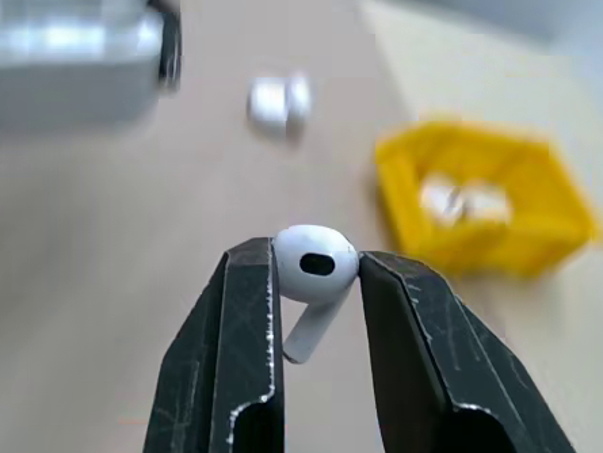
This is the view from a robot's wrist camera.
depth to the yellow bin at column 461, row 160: 0.47 m
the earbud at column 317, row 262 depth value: 0.10 m
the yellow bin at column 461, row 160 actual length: 0.17 m
